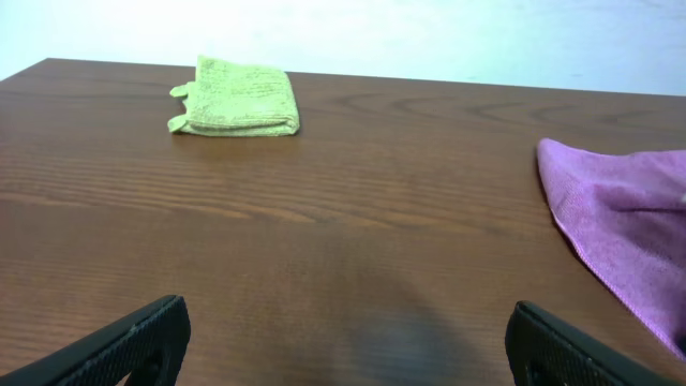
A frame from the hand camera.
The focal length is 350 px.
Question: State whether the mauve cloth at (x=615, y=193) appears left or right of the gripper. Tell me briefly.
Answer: right

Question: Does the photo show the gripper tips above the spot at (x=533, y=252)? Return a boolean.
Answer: False.

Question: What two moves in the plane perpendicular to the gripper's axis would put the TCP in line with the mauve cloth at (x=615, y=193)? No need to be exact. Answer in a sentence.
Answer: Shift 28 centimeters to the right and 9 centimeters down.

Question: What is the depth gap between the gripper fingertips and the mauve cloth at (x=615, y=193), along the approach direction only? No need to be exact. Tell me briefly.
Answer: 25 centimeters more.

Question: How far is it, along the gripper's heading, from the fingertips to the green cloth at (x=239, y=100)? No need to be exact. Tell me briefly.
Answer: About 37 centimeters, forward only.

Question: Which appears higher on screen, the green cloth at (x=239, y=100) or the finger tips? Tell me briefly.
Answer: The green cloth at (x=239, y=100) is higher in the image.

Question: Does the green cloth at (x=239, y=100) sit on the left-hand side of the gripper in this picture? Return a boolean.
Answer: true

